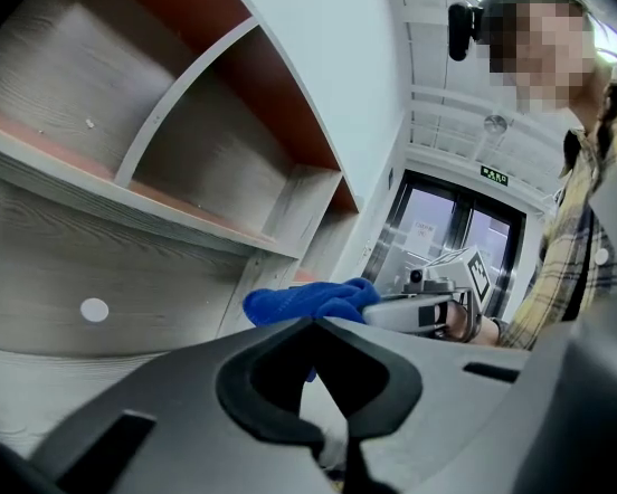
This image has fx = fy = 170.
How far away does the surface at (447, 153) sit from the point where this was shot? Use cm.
Roughly 155 cm
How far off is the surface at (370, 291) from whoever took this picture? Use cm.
Roughly 16 cm
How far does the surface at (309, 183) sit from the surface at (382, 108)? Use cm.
Roughly 81 cm
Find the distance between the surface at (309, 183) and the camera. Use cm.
Roughly 38 cm
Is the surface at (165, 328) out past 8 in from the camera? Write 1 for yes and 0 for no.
1
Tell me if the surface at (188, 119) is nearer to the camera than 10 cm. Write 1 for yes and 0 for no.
0
